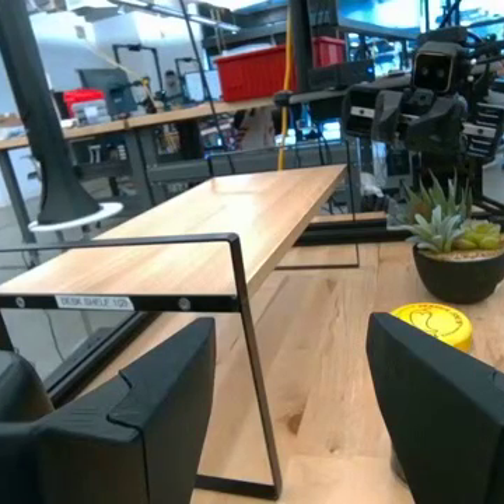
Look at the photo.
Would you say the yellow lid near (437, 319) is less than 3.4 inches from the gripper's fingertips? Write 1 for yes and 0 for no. 0
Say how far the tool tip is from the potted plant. 16.6 inches
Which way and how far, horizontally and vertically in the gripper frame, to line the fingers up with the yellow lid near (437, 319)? right 3.7 inches / down 2.7 inches
